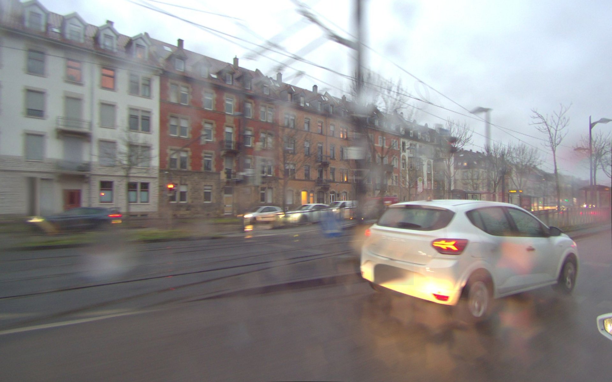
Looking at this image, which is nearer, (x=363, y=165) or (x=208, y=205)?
(x=363, y=165)

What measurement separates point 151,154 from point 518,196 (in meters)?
53.1

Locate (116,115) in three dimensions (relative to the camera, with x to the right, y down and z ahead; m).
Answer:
(-18.59, -7.27, 30.42)

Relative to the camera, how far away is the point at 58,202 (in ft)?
89.8

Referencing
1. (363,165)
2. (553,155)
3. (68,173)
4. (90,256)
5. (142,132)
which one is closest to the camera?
(363,165)

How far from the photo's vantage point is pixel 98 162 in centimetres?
2935

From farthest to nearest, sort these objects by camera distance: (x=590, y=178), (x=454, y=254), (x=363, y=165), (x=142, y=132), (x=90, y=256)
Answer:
(x=142, y=132)
(x=590, y=178)
(x=90, y=256)
(x=363, y=165)
(x=454, y=254)

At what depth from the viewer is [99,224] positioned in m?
19.0

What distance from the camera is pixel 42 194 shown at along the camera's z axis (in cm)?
2677

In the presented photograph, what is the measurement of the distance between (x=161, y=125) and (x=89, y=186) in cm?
887

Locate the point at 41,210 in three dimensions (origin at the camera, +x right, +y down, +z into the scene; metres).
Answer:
(-22.69, 1.40, 26.72)

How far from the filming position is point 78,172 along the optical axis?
90.2 feet

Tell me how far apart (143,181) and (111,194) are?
9.91ft

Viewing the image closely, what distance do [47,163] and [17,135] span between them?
281cm

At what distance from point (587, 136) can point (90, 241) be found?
104 feet

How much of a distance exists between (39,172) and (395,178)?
5438 centimetres

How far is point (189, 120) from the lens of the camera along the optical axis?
1385 inches

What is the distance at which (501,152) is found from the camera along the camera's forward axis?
38.1m

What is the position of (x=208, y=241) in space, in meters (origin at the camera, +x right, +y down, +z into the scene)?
(-3.70, 1.73, 11.63)

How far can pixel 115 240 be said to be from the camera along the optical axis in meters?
11.0

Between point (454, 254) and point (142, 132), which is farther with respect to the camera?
point (142, 132)

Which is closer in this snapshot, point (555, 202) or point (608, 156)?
point (555, 202)

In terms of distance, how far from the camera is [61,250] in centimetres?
933
